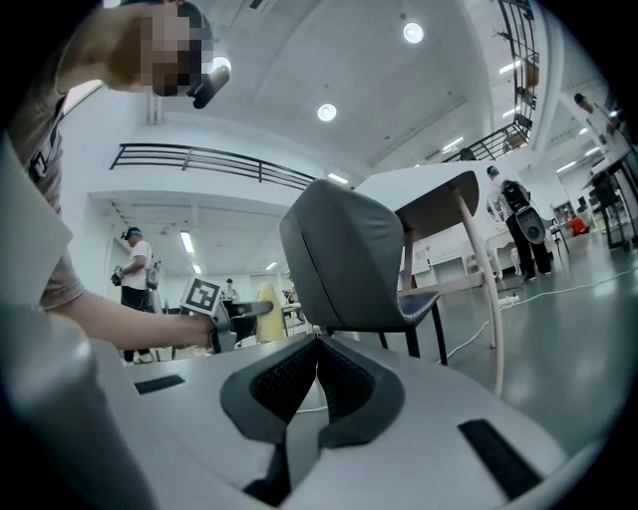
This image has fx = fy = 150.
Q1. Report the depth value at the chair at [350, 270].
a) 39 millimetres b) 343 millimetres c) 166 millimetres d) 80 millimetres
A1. b) 343 millimetres

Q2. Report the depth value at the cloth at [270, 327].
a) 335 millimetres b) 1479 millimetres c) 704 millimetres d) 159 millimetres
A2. a) 335 millimetres

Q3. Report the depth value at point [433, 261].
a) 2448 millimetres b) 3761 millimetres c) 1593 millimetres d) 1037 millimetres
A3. a) 2448 millimetres

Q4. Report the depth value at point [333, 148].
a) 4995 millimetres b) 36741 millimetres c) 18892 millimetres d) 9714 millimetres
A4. a) 4995 millimetres

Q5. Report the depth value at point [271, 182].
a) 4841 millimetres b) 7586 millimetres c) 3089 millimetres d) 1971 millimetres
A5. c) 3089 millimetres

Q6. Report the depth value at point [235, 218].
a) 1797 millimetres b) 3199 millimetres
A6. b) 3199 millimetres

